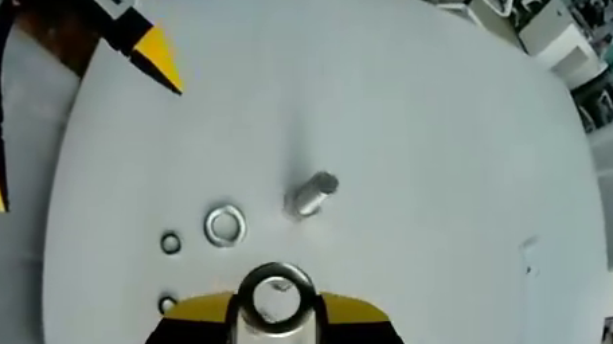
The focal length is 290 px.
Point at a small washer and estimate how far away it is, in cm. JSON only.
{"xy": [225, 211], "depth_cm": 23.4}
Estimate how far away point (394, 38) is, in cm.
34.2
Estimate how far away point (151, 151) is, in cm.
24.3
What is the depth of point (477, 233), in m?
0.263
